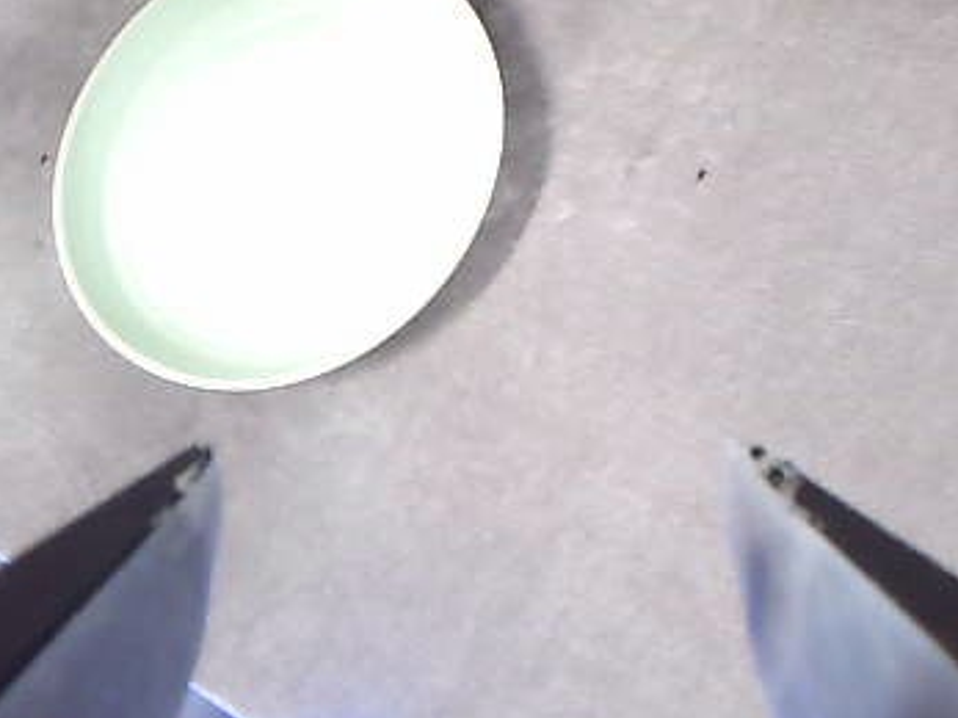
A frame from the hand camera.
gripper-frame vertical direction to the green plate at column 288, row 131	down
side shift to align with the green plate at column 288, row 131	88 mm left
